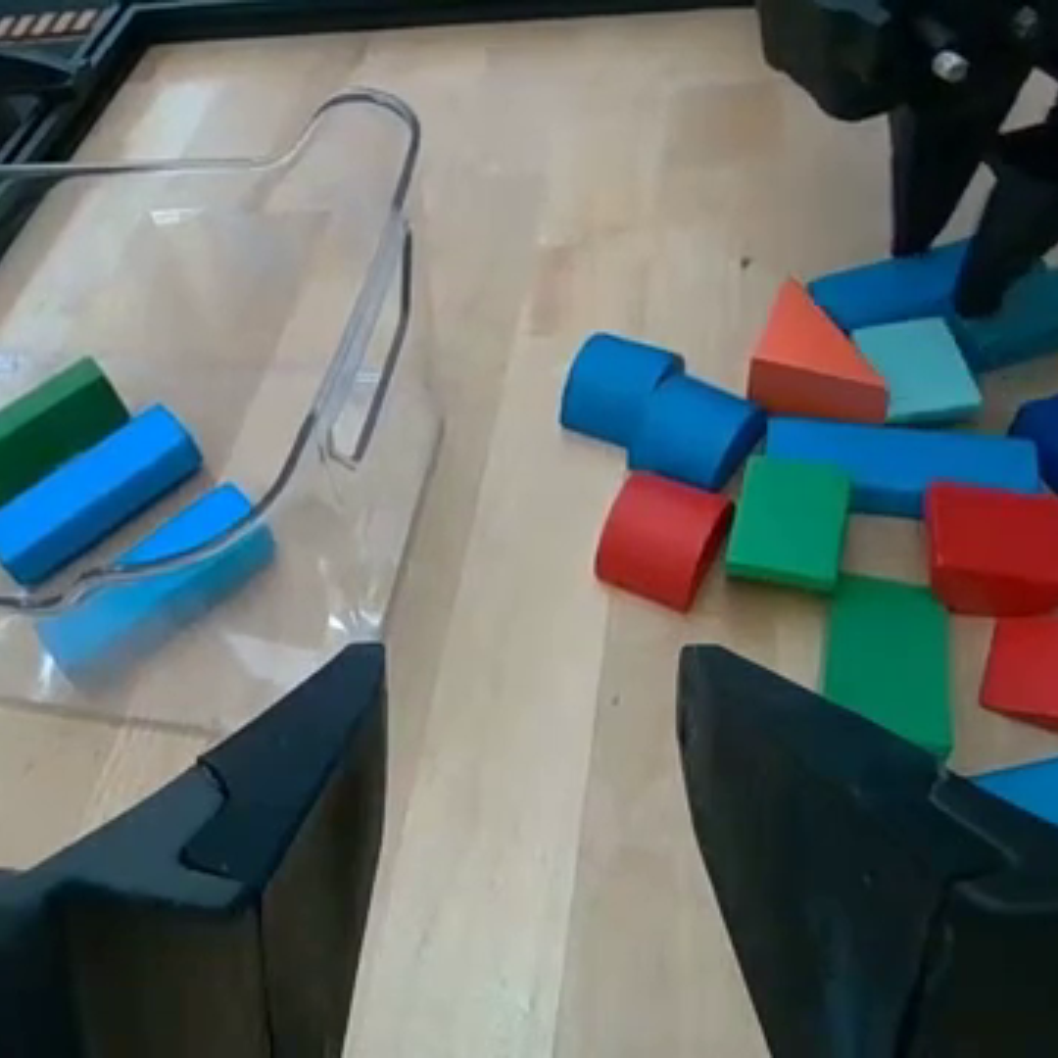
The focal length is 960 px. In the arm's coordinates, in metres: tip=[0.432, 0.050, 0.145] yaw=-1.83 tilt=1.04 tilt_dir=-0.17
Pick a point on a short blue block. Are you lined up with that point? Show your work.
Short blue block: pixel (57, 518)
Going straight down, the gripper lands at: (586, 1010)
Offset right in the image ≈ -0.158 m
Offset up in the image ≈ 0.148 m
Image right, in the arm's axes = (cos(yaw), sin(yaw)) = (cos(-1.83), sin(-1.83)) = (-0.256, -0.967)
Image up, in the arm's axes = (-sin(yaw), cos(yaw)) = (0.967, -0.256)
Move = offset right × image right + offset up × image up = -0.158 × (-0.256, -0.967) + 0.148 × (0.967, -0.256) = (0.184, 0.115) m
New position = tip + move = (0.432, 0.050) + (0.184, 0.115) = (0.616, 0.165) m
Length of the move = √(0.184² + 0.115²) = 0.217 m
Lined up (within 0.02 m)? 0.217 ≥ 0.02, so no
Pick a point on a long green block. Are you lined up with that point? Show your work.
Long green block: pixel (10, 451)
Going straight down, the gripper lands at: (586, 1010)
Offset right in the image ≈ -0.182 m
Offset up in the image ≈ 0.179 m
Image right, in the arm's axes = (cos(yaw), sin(yaw)) = (cos(-1.83), sin(-1.83)) = (-0.256, -0.967)
Image up, in the arm's axes = (-sin(yaw), cos(yaw)) = (0.967, -0.256)
Move = offset right × image right + offset up × image up = -0.182 × (-0.256, -0.967) + 0.179 × (0.967, -0.256) = (0.220, 0.130) m
New position = tip + move = (0.432, 0.050) + (0.220, 0.130) = (0.652, 0.180) m
Length of the move = √(0.220² + 0.130²) = 0.256 m
Lined up (within 0.02 m)? 0.256 ≥ 0.02, so no
